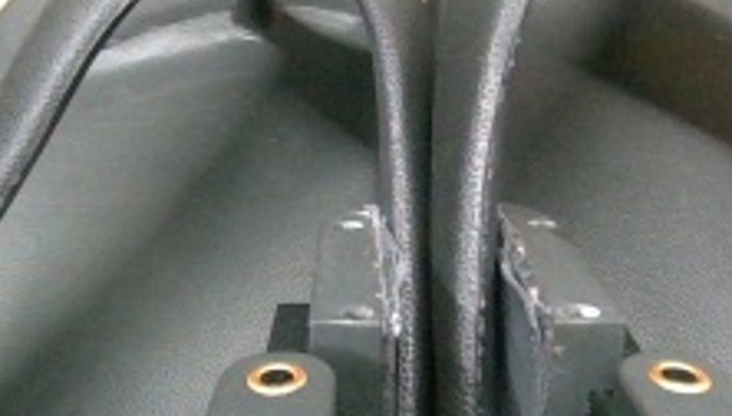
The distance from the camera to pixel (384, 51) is 136 mm.
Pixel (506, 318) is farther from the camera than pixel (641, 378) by 20 mm.
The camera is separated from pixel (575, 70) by 190 mm.
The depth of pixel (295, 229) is 175 mm.
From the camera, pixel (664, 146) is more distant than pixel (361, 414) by 98 mm.
